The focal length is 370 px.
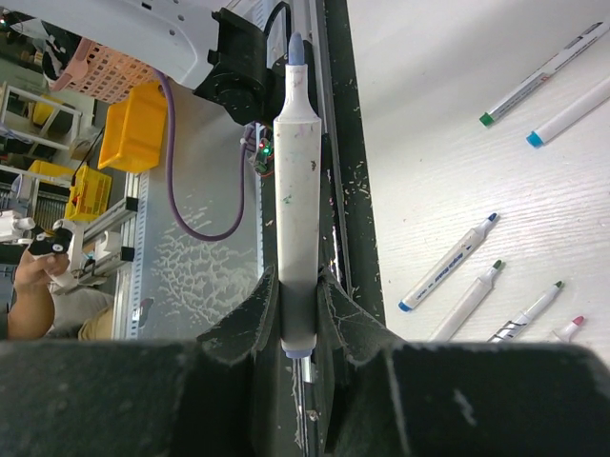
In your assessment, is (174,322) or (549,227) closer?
(549,227)

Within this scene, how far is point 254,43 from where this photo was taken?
0.381 m

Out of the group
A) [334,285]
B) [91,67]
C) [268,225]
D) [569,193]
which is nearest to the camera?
[334,285]

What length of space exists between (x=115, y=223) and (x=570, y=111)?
81.9 centimetres

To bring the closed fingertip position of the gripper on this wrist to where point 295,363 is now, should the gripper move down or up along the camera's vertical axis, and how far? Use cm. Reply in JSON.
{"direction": "down", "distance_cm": 12.9}

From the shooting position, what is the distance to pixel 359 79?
42.4cm

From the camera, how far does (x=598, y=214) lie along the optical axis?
25.1 centimetres

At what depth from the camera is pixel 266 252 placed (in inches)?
18.47

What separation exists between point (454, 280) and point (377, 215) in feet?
0.324

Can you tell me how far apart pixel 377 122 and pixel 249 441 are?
1.222 feet

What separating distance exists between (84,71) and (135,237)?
340 mm

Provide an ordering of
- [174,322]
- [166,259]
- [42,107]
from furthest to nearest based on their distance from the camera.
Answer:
[42,107], [166,259], [174,322]

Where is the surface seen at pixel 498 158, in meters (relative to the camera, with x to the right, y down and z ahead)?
(0.158, -0.058, 0.303)

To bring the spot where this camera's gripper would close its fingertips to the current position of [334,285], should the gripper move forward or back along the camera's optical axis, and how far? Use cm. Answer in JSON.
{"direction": "back", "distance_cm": 3.0}

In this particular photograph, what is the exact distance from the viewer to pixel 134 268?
0.729m

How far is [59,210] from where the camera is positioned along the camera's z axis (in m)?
3.392

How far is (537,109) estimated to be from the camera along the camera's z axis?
0.289 m

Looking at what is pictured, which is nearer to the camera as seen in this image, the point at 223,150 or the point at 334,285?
the point at 334,285

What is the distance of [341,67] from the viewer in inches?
17.96

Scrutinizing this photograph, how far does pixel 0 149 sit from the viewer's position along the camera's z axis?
3.781 meters

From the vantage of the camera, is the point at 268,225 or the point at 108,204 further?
the point at 108,204

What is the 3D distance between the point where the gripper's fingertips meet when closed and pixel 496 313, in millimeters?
204

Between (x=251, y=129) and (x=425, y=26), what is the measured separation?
0.877 feet

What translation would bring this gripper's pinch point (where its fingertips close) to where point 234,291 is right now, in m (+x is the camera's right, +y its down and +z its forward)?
(-0.092, 0.067, 0.350)

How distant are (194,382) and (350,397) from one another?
23mm

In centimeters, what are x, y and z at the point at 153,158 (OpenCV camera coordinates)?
(-29.8, -14.1, 73.3)

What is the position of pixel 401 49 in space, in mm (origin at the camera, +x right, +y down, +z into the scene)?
(103, -192, 392)
